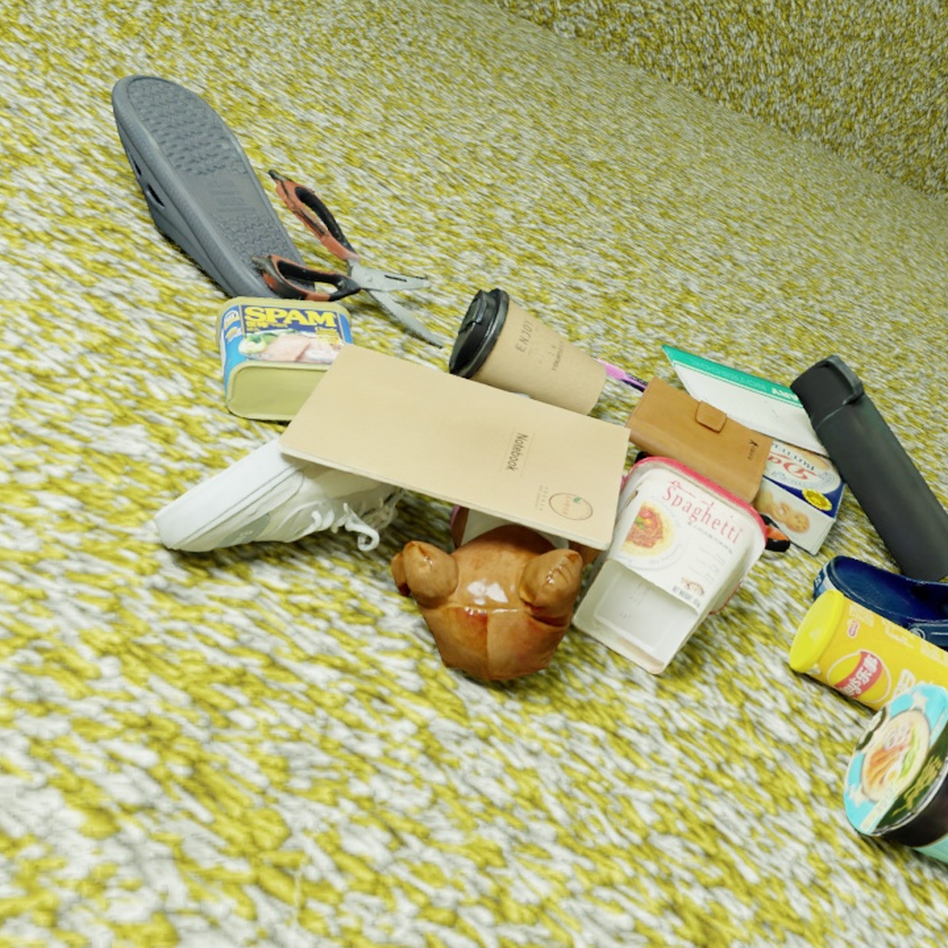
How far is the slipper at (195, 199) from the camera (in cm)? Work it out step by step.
Edge pixels: (136, 74), (260, 297)
True span across the line of sight ≈ 22.3 cm
Span in pixels = √((260 − 136)² + (297 − 74)²) = 255 px
Focal length ≈ 1210 px
Distance from the camera = focal length × true span ÷ span in pixels = 1210 × 22.3 ÷ 255 = 105.8 cm
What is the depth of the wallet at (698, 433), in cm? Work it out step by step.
Edge pixels: (636, 406), (763, 473)
True span across the line of sight ≈ 13.1 cm
Span in pixels = √((763 − 636)² + (473 − 406)²) = 144 px
Distance from the camera = focal length × true span ÷ span in pixels = 1210 × 13.1 ÷ 144 = 110.1 cm
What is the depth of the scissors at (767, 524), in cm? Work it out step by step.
Edge pixels: (639, 456), (791, 543)
True span across the line of sight ≈ 15.3 cm
Span in pixels = √((791 − 639)² + (543 − 456)²) = 175 px
Distance from the camera = focal length × true span ÷ span in pixels = 1210 × 15.3 ÷ 175 = 105.8 cm
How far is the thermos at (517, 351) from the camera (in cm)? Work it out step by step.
Edge pixels: (457, 334), (605, 380)
True span across the line of sight ≈ 14.2 cm
Span in pixels = √((605 − 457)² + (380 − 334)²) = 155 px
Distance from the camera = focal length × true span ÷ span in pixels = 1210 × 14.2 ÷ 155 = 110.9 cm
